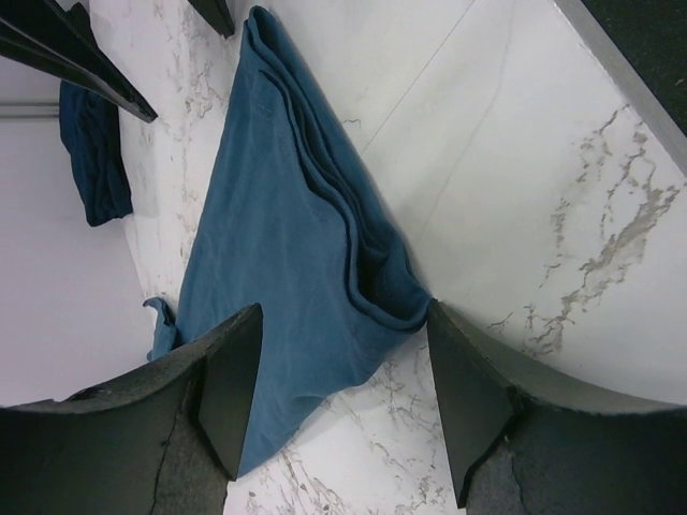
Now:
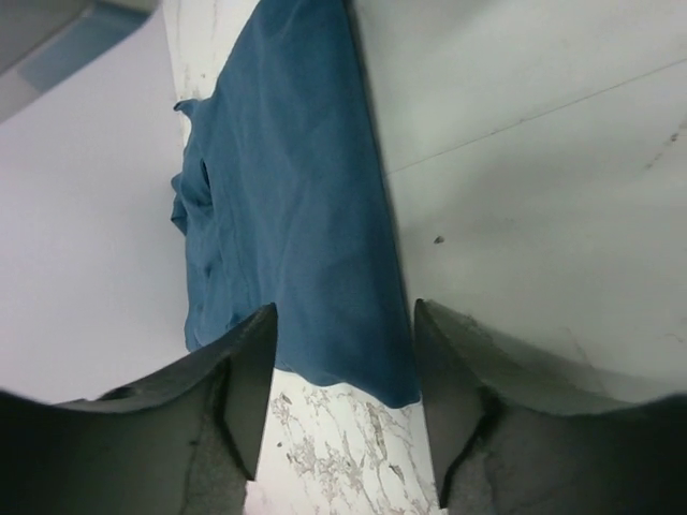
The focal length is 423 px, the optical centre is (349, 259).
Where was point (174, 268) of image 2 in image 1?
hidden
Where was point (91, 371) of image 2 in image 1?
out of view
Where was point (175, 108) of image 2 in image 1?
[144, 305]
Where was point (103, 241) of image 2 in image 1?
hidden
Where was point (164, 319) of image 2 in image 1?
hidden
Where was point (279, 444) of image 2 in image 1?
out of view
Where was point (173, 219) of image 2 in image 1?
hidden
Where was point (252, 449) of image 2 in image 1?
on the gripper
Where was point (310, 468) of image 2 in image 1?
out of view
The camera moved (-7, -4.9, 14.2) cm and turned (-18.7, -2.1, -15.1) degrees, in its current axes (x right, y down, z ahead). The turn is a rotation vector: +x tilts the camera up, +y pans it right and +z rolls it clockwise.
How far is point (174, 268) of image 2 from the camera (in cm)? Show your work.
In image 1: hidden, so can't triangulate
Estimated depth ≈ 53.6 cm
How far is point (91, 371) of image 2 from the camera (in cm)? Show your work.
In image 1: out of view, so can't triangulate
Estimated depth ≈ 48.5 cm
